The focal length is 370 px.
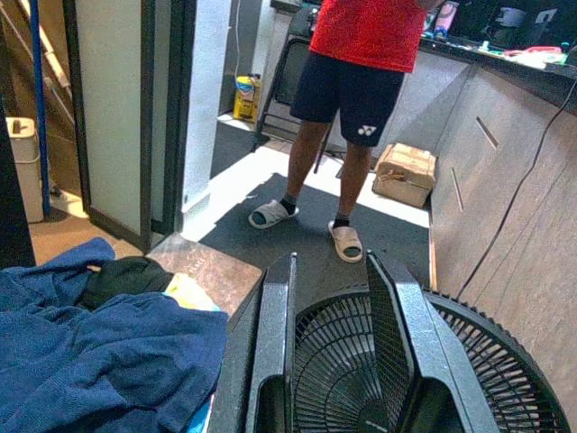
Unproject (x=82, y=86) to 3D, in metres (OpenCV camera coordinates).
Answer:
(-0.608, -0.373, 1.076)

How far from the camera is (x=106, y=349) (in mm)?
331

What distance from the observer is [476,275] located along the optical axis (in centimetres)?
101.3

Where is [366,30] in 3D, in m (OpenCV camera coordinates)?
(0.240, -0.557, 1.114)

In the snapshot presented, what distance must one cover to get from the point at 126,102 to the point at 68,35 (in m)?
0.229

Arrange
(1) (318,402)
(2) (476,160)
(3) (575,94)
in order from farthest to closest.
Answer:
1. (2) (476,160)
2. (3) (575,94)
3. (1) (318,402)

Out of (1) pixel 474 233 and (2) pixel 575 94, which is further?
(1) pixel 474 233

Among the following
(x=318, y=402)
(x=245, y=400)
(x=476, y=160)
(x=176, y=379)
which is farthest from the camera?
(x=476, y=160)

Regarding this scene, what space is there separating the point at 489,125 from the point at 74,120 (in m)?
1.452

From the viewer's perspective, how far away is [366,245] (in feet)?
5.018

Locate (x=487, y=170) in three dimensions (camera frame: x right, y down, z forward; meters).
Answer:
(0.677, -0.141, 1.235)

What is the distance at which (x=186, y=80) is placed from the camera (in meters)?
1.079

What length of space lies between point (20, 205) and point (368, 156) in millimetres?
1114

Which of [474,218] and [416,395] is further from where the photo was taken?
[474,218]

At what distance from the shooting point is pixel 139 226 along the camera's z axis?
1212 millimetres

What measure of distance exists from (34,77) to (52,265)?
950 mm

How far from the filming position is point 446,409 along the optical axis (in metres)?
0.065

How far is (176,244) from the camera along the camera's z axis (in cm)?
129.3

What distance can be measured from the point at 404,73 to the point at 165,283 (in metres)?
1.083

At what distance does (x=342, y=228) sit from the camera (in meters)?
1.481

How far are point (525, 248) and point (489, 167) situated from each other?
0.502 m

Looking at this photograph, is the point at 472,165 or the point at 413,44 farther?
the point at 472,165

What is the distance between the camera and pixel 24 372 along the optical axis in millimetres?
334
